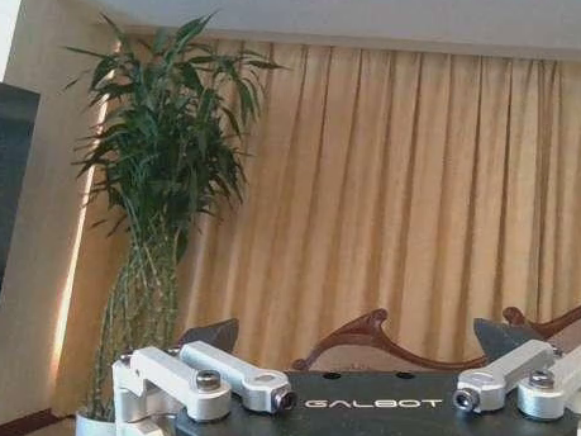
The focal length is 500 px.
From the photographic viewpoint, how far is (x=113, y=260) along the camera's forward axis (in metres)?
2.99

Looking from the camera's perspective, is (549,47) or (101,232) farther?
(101,232)

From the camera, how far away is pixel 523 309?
244.1 centimetres

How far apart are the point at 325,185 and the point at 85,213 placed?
1419 mm

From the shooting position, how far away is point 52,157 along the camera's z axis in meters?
2.72

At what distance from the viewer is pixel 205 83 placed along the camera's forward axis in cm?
285.0

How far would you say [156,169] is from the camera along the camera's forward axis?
2.17 metres

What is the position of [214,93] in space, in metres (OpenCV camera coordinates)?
(-0.350, -0.580, 2.345)

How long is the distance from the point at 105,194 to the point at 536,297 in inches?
95.96

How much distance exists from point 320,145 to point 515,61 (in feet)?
3.91

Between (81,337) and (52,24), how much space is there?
5.589 feet

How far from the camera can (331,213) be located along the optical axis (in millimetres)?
2787

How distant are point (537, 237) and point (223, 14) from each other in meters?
2.03

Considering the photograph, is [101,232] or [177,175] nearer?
[177,175]

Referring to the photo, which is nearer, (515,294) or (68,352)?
(515,294)

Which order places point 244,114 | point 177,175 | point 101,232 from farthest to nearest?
point 101,232 > point 244,114 > point 177,175

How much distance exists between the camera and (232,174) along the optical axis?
94.95 inches

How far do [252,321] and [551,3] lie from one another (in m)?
2.13

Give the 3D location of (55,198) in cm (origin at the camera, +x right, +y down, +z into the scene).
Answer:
(-125.9, -10.6, 278.0)

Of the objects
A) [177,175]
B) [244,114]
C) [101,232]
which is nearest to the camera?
[177,175]

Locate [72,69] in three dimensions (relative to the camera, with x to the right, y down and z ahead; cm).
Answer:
(-117.3, -80.7, 278.3)

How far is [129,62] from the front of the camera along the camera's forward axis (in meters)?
2.29

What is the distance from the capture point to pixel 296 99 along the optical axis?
2914 mm
